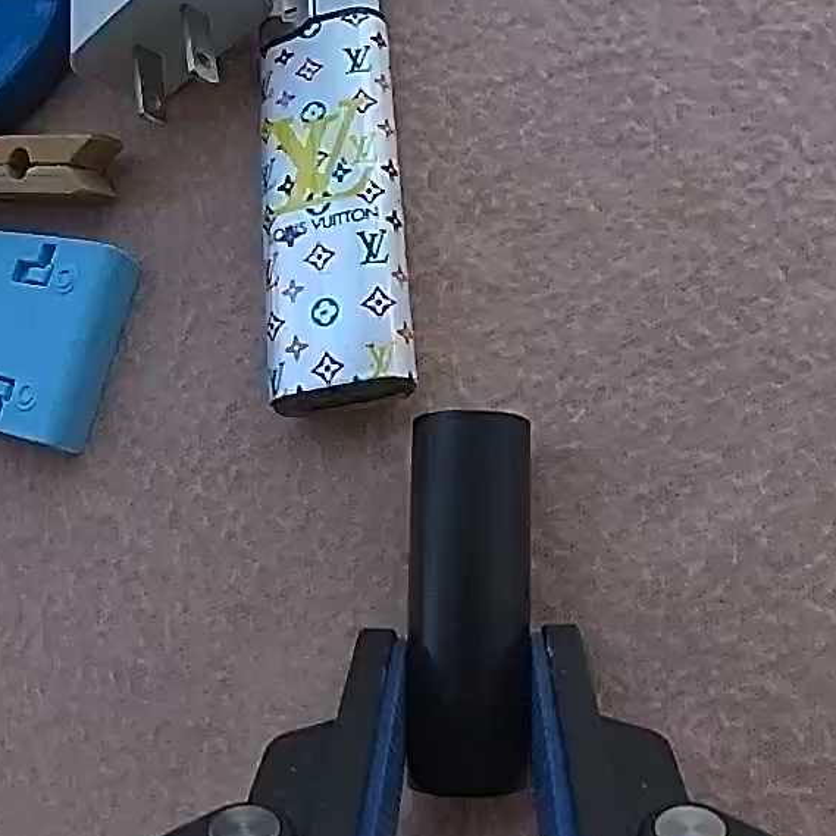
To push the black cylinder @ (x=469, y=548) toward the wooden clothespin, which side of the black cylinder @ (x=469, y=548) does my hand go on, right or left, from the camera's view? Right
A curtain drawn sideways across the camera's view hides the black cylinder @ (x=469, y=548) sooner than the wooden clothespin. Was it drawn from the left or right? Right
